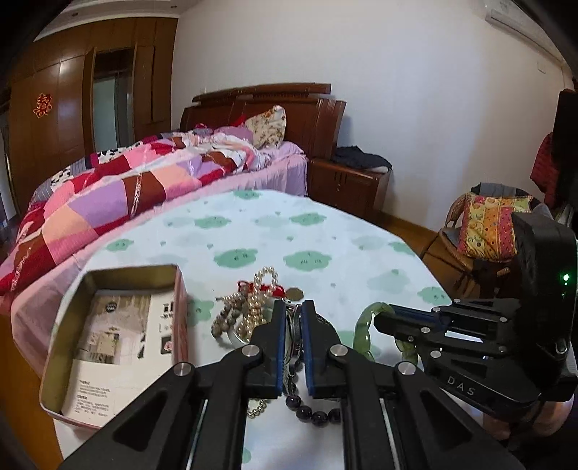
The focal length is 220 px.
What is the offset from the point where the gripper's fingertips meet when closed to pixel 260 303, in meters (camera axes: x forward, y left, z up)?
(0.093, 0.031, -0.021)

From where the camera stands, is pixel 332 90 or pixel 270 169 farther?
pixel 332 90

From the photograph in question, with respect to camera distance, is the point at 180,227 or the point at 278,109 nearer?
the point at 180,227

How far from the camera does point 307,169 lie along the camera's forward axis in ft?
4.999

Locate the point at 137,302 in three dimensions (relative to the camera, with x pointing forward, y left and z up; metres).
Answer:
(0.231, 0.199, -0.068)

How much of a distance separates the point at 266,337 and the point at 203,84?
10.132 ft

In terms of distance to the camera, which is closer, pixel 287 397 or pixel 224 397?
pixel 224 397

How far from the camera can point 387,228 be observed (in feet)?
5.516

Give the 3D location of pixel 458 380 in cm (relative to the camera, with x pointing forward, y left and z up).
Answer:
(7.5, -8.6, -6.8)

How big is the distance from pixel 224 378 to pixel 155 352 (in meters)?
0.180

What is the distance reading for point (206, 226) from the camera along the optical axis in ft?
1.279

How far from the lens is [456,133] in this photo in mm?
1109

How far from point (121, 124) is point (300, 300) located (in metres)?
3.875

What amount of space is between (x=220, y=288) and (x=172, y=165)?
0.932 metres

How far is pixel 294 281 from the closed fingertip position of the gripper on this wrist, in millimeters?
164

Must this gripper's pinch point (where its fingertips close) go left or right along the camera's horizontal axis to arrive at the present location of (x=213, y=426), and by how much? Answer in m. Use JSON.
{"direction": "left", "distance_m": 0.021}

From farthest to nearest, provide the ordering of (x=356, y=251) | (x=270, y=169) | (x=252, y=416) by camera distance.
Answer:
(x=270, y=169) > (x=356, y=251) > (x=252, y=416)

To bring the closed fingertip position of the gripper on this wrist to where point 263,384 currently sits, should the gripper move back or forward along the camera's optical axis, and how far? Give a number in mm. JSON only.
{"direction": "back", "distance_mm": 65}

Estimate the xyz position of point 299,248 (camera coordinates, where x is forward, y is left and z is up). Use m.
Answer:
(0.353, -0.013, 0.001)

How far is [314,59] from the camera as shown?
4.432ft

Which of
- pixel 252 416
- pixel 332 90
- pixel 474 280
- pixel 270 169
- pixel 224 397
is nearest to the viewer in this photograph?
pixel 224 397

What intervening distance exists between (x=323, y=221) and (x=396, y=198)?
147.4 centimetres

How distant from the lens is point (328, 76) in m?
1.387

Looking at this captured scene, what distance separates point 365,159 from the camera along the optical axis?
144.4 centimetres

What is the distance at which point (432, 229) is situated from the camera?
155.5cm

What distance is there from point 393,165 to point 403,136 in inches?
10.02

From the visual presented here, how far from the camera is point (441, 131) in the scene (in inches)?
45.93
